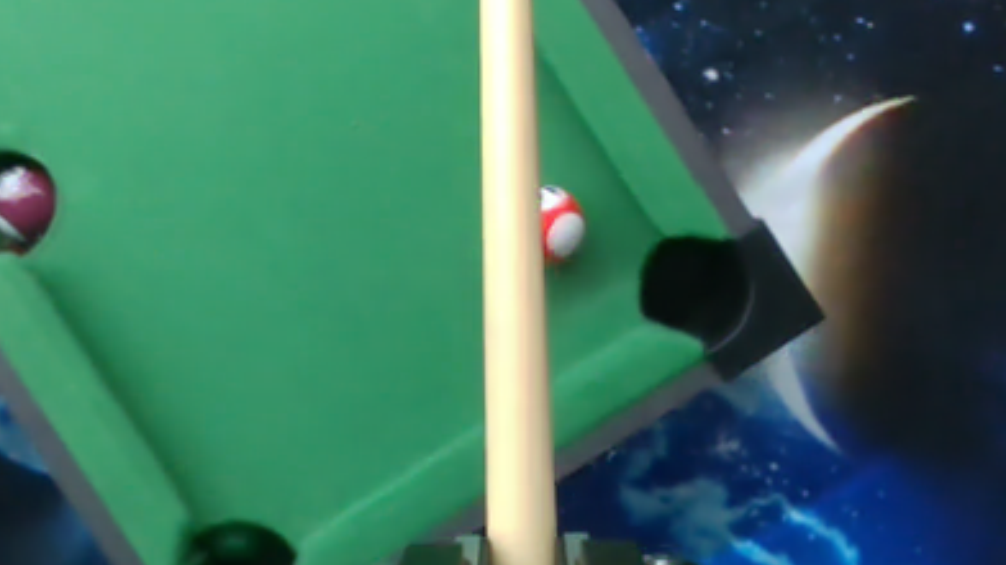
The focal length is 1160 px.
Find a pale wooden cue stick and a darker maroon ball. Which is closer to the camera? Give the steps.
Pale wooden cue stick: at (519, 445), depth: about 16.8 cm
Darker maroon ball: at (24, 186), depth: about 37.8 cm
Compare the depths: 16.8 < 37.8
Answer: pale wooden cue stick
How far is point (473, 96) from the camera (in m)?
0.377
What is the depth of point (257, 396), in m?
0.377
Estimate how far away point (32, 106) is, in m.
0.376
